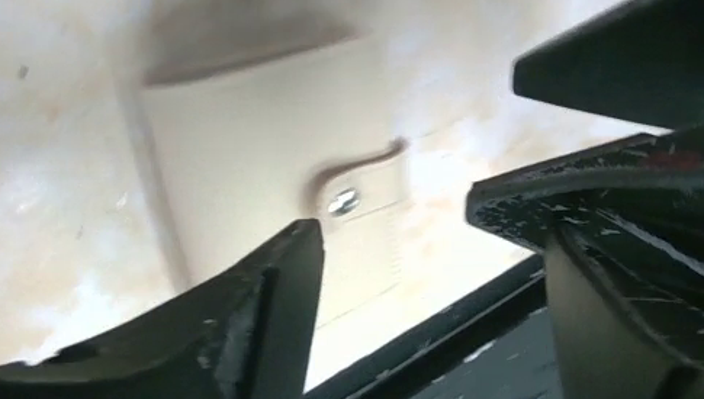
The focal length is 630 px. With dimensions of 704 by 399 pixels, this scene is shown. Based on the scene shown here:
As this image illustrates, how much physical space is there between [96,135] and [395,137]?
0.103 m

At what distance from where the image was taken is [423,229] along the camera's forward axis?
0.269 m

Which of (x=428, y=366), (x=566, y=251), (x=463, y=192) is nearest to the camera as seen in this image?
(x=566, y=251)

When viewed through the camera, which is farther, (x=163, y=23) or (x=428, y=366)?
(x=428, y=366)

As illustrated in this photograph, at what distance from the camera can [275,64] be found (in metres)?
0.202

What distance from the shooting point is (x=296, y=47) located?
0.206m

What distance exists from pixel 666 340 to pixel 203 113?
0.154 m

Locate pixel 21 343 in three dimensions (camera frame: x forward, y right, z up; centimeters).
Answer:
(20.0, -9.6, -4.2)

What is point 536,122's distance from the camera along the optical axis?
281 mm

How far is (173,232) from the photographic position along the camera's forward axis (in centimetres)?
21.1

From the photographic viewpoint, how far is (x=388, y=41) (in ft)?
0.730

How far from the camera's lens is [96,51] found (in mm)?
177

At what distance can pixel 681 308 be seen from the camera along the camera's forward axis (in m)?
0.089

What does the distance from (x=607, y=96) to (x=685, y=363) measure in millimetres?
117

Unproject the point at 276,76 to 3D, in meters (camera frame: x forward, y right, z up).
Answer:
(0.202, -0.023, 0.039)

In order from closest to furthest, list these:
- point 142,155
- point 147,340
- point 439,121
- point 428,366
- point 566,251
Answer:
point 147,340
point 566,251
point 142,155
point 439,121
point 428,366

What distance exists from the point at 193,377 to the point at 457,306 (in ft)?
0.796

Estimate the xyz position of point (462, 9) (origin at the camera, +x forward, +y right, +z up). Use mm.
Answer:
(234, 42, 73)

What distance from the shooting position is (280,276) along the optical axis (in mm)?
111

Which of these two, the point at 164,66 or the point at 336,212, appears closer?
the point at 164,66

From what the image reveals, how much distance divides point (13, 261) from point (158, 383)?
144 mm

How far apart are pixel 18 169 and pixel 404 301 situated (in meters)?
0.160

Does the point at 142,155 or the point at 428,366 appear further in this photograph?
the point at 428,366
